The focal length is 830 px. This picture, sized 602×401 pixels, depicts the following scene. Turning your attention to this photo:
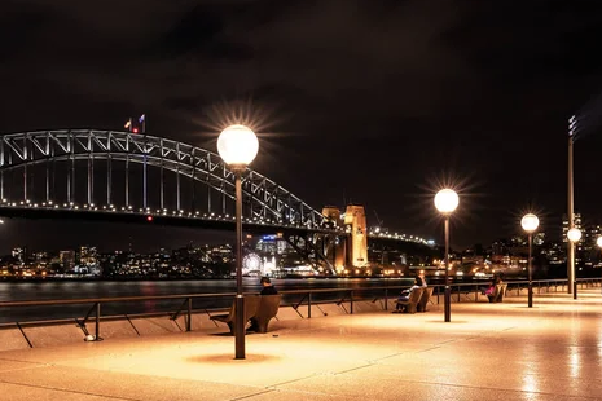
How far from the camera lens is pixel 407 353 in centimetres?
1085

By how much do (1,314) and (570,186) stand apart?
45622 millimetres

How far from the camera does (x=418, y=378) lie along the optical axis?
8628 mm

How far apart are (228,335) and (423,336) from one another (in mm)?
3137

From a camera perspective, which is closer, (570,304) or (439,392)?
(439,392)

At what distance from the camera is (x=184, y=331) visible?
1436cm

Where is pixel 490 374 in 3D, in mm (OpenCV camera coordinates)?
(2023, 1864, 8926)

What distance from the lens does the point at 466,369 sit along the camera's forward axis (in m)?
9.33

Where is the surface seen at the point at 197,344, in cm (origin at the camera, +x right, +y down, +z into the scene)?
(-150, 209, 1207)

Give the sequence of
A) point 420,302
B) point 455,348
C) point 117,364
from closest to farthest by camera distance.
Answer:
1. point 117,364
2. point 455,348
3. point 420,302

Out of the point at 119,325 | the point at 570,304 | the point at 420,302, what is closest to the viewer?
the point at 119,325

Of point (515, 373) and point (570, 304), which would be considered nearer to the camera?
point (515, 373)

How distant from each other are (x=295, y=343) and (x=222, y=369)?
10.1 ft

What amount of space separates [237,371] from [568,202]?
27001mm

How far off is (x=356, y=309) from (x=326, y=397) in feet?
42.9

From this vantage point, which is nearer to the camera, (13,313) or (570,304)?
(570,304)

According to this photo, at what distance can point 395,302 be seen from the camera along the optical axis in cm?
2261

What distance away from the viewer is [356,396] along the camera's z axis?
297 inches

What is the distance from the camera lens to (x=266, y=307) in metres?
14.0

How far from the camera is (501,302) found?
2610 cm

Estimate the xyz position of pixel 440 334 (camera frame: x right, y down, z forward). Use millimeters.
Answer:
(2313, 2218, 13789)

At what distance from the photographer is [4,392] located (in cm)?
772

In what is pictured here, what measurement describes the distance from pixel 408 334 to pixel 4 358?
255 inches
